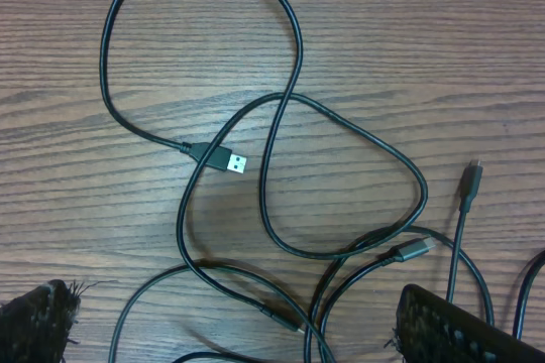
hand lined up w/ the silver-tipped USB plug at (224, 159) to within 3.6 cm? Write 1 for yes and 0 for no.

1

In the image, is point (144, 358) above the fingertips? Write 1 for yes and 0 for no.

0.

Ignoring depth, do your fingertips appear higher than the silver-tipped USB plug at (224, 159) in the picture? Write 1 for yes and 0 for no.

0.

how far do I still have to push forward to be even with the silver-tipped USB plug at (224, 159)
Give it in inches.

5.9 in.

